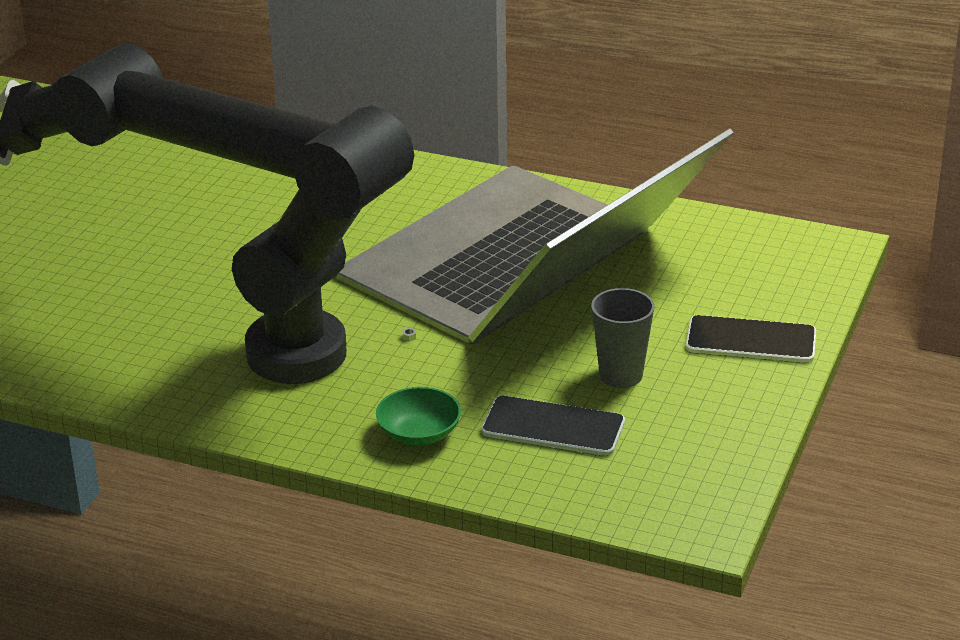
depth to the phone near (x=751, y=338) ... 2.43m
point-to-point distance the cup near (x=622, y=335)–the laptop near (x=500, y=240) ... 0.35m
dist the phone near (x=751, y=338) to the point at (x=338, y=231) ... 0.52m
